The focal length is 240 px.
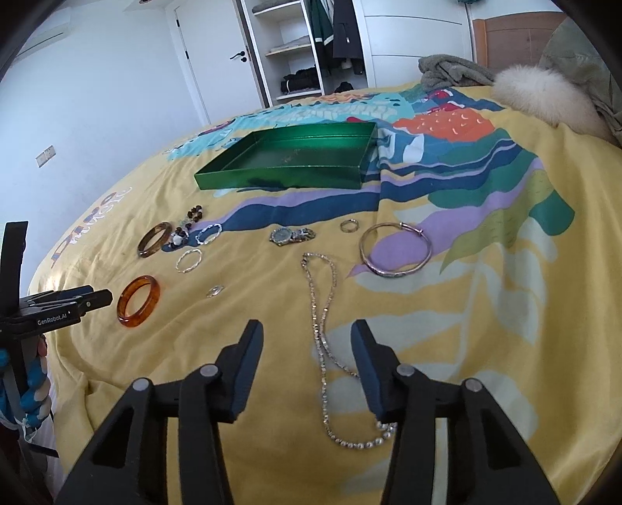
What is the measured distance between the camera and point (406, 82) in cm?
110.6

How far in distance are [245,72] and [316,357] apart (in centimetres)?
231.3

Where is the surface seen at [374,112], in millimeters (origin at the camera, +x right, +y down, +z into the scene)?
(179, -401, 534)

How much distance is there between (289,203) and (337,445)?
0.906ft

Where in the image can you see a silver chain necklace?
(323, 342)

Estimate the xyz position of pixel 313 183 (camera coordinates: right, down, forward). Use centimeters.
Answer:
(0.8, -10.7, 31.8)

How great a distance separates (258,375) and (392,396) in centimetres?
12.0

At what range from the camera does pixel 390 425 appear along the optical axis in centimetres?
11.7

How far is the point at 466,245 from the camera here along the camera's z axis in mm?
184

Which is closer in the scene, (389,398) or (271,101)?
(389,398)

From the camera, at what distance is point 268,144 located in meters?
0.505

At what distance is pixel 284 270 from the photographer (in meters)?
0.227

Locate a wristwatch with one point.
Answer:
(292, 235)

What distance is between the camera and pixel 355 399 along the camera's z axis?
0.443 ft

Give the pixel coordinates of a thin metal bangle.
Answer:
(395, 253)

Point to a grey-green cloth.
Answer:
[451,72]

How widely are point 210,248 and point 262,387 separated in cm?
18.8

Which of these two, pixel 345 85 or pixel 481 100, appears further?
pixel 345 85

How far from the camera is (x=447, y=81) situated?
1.750ft

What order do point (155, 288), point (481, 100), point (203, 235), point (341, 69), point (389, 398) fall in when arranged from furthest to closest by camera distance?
point (341, 69)
point (481, 100)
point (203, 235)
point (155, 288)
point (389, 398)

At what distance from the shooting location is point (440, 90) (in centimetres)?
54.1
